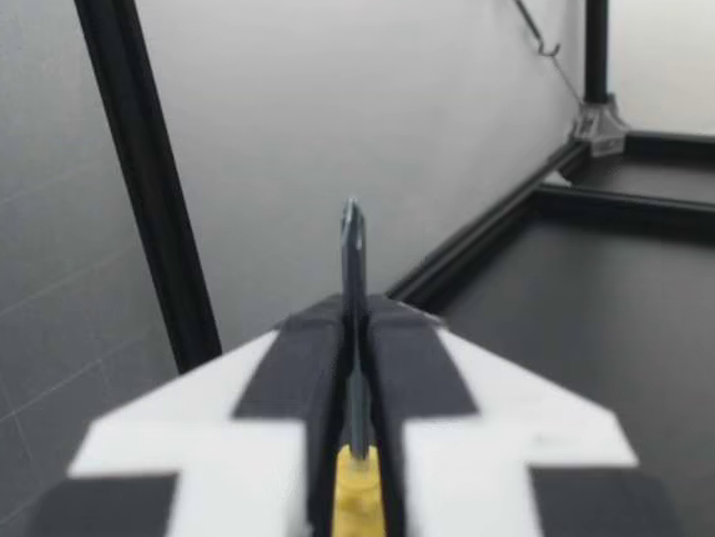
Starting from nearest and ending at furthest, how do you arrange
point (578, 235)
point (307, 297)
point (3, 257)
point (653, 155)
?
point (3, 257) → point (307, 297) → point (578, 235) → point (653, 155)

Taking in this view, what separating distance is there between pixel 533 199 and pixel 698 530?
1.327ft

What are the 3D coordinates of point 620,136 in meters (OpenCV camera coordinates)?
(0.277, -0.139, 0.836)

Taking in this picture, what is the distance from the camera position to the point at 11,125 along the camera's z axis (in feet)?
1.226

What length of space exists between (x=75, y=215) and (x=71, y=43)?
85mm

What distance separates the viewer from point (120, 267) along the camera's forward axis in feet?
1.437

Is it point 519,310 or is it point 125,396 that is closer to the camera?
point 125,396

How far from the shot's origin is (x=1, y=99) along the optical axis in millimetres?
367

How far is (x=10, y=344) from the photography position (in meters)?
0.399

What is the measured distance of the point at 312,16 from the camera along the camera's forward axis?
1.604 ft

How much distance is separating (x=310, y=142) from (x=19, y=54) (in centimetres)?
19.0

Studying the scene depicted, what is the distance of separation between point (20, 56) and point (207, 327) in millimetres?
169

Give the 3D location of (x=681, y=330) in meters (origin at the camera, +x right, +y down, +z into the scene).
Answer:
(0.216, 0.041, 0.526)

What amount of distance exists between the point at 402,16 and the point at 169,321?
0.276 meters

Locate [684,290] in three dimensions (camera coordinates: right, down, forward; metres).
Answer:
(0.236, 0.016, 0.572)

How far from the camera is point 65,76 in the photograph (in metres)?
0.389

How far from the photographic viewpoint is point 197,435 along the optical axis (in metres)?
0.067

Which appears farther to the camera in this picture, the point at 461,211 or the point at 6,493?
the point at 461,211

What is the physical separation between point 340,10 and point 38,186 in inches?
8.80

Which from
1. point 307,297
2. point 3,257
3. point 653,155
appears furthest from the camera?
point 653,155

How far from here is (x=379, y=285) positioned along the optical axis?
1.996 feet

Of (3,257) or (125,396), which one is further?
(125,396)

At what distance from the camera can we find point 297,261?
1.725 feet
